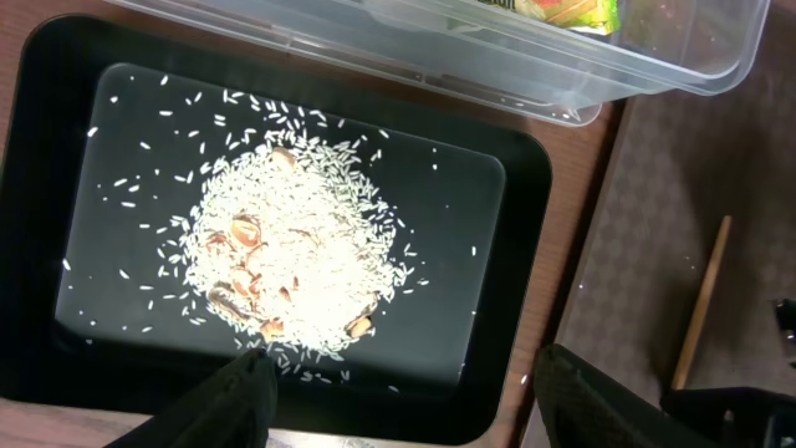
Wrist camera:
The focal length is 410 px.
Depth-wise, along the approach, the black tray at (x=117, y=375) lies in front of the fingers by 10 centimetres.
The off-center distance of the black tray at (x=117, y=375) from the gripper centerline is 16 centimetres to the left.
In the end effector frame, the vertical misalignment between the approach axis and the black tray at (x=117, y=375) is 11 centimetres down.
